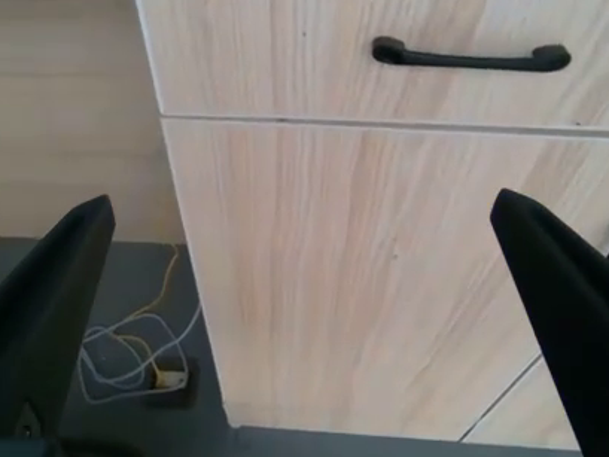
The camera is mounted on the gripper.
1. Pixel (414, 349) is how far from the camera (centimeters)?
It's about 67.0 centimeters away.
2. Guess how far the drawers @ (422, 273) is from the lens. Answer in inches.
20.6 inches, roughly.
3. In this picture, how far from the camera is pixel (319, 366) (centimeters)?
Roughly 73.0 centimeters from the viewpoint.
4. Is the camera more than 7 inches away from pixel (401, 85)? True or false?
true
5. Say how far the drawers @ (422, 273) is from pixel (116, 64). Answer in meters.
Roughly 0.695 meters.
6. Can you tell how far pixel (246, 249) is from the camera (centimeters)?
I'd estimate 49.2 centimeters.
